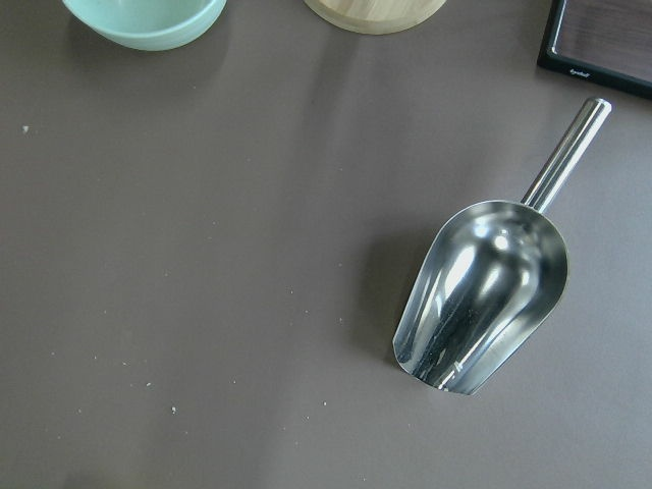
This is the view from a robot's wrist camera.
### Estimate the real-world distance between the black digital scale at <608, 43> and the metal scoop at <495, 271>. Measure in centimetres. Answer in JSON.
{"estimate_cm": 22.6}

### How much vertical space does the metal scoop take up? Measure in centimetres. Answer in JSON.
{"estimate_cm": 5.7}

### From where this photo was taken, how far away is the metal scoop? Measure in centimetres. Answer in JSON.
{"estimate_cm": 35.1}

